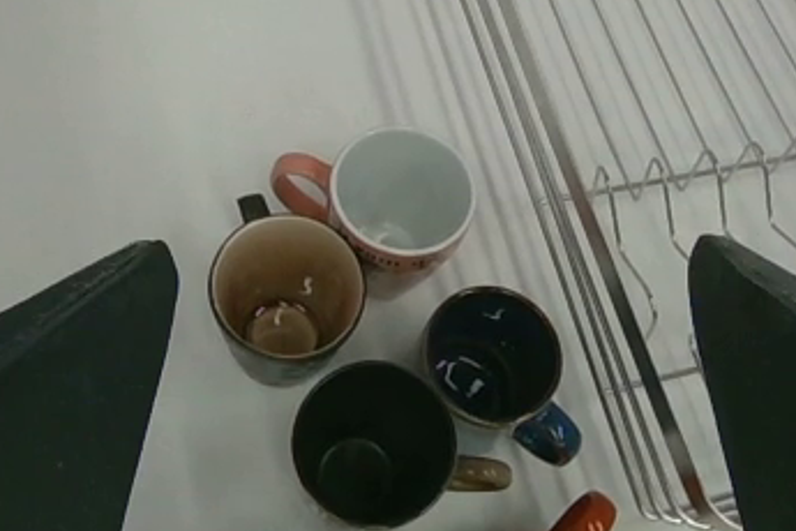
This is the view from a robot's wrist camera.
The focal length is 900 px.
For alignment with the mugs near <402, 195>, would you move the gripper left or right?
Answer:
Left, as far as I can tell.
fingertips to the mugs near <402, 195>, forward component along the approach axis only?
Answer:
18.5 cm forward.
